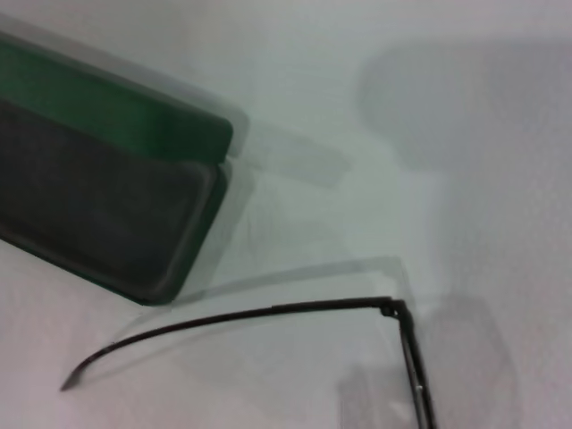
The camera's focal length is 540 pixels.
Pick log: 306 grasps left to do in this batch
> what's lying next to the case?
A pair of thin dark-framed glasses, partly out of view, is next to the case.
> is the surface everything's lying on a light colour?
Yes, the surface is a pale grey-white.
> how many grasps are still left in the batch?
There are 306 grasps left.
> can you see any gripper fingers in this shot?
No, none in view
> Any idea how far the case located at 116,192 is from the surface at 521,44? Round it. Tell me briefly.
The distance from the case located at 116,192 to the surface at 521,44 is 0.17 meters.
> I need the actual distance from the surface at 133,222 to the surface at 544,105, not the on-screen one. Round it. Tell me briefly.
Measured in 3D, the distance from the surface at 133,222 to the surface at 544,105 is 0.16 meters.
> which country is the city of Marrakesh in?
Morocco
